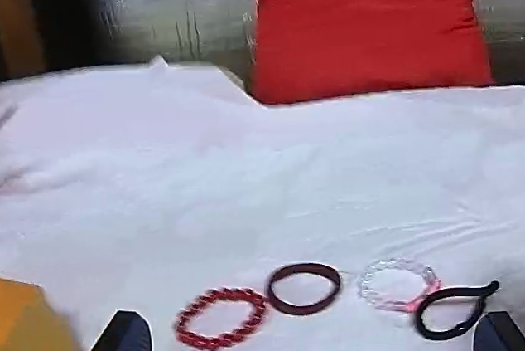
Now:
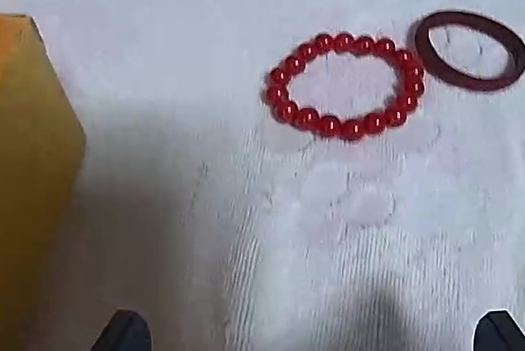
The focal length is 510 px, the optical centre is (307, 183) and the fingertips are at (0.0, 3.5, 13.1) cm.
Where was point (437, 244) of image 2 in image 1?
out of view
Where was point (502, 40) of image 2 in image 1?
[330, 277]
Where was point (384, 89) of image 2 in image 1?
[242, 319]
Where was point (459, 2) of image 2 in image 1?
[310, 254]
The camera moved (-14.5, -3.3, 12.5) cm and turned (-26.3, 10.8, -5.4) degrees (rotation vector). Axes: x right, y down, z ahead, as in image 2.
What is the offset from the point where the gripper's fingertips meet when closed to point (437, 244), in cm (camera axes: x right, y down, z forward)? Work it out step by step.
Same point in image 1: out of view, so can't triangulate
Estimated depth ≈ 17.3 cm
Right of the camera = (x − centre x) × depth ÷ focal length = (437 − 307) × 17.3 ÷ 510 = 4.4 cm
Down from the camera = (y − centre y) × depth ÷ focal length = (244 − 183) × 17.3 ÷ 510 = 2.1 cm
From the fingertips = (right, down, depth) − fingertips = (4.4, 2.1, 17.3) − (0.0, 3.5, 13.1) = (4.4, -1.4, 4.2) cm
Between the fingers? no
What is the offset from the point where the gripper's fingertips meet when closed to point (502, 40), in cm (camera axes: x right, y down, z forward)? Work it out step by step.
Same point in image 1: (330, 277)
Lens distortion: noticeable, but triangulation still works here
Without the rotation = (330, 277) rotated by (26.3, -10.8, 5.4) degrees = (233, 35)
Parallax in x = 233 − 502 = -269 px
Pixels from centre = 233 − 307 = -74 px
Depth = (focal length × move right − pixels from centre × move ahead) ÷ parallax = (510 × (-14.5) − (-74) × 12.5) ÷ (-269) = (-7395 − (-925)) ÷ (-269) = -6470 ÷ (-269) = 24.1 cm
Right of the camera ≈ 10.0 cm
Down from the camera ≈ -7.4 cm
From the fingertips = (right, down, depth) − fingertips = (10.0, -7.4, 24.1) − (0.0, 3.5, 13.1) = (10.0, -10.9, 11.0) cm
Between the fingers? no
